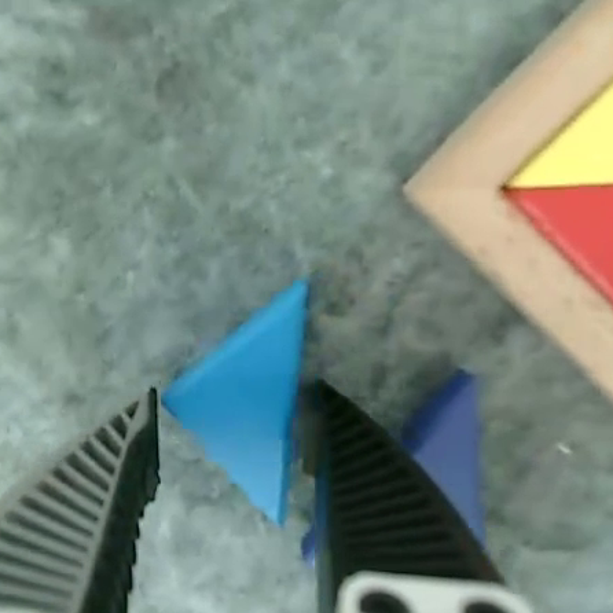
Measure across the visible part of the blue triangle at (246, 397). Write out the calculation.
Physical size ≈ 2.4 cm
Edges: (167, 390), (294, 402)
Apparent size = √((294 − 167)² + (402 − 390)²) = 128 px
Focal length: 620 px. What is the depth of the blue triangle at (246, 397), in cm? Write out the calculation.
Depth = focal length × physical size ÷ apparent size = 620 × 2.4 ÷ 128 = 11.6 cm
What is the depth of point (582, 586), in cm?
12.9
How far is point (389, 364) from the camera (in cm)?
11.7
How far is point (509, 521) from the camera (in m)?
0.13
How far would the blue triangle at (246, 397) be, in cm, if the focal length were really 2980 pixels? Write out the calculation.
Depth = focal length × physical size ÷ apparent size = 2980 × 2.4 ÷ 128 = 55.9 cm
